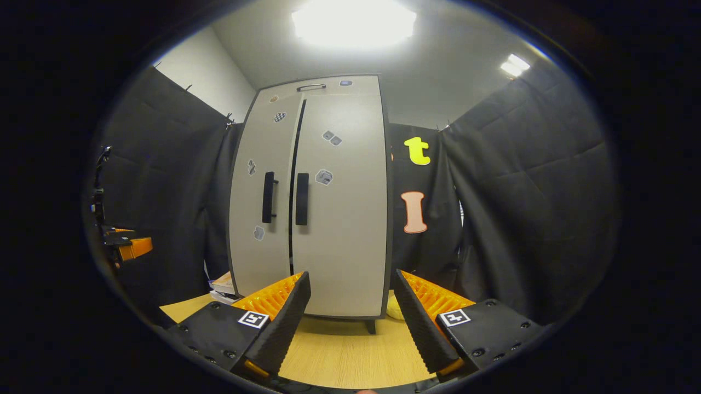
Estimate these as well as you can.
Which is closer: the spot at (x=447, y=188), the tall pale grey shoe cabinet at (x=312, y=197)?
the tall pale grey shoe cabinet at (x=312, y=197)

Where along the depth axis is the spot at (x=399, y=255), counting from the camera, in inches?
48.8 inches

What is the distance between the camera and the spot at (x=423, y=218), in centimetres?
128.3 centimetres

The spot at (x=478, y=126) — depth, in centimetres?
86.4 centimetres

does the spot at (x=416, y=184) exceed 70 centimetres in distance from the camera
yes

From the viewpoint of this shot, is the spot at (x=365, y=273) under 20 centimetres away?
no

